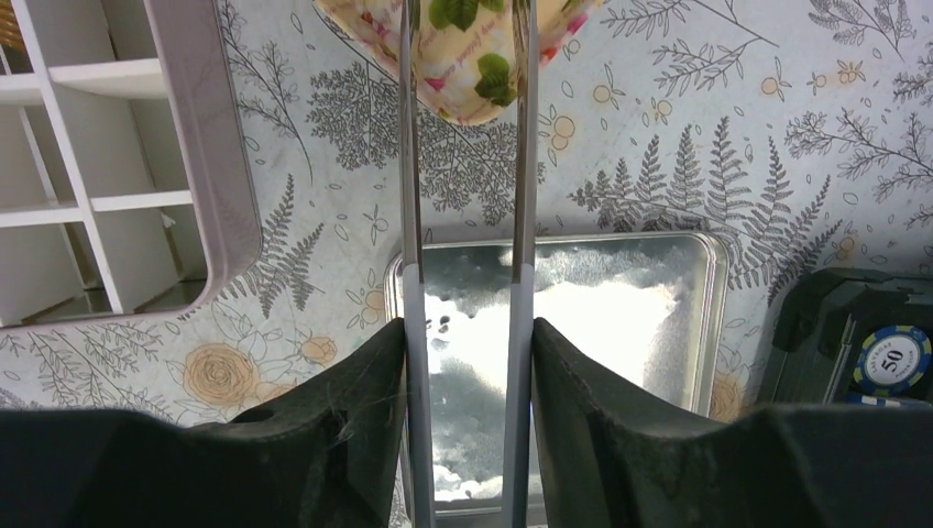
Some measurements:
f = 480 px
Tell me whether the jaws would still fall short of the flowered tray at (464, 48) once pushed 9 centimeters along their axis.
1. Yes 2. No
1. Yes

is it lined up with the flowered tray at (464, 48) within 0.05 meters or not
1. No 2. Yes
2. Yes

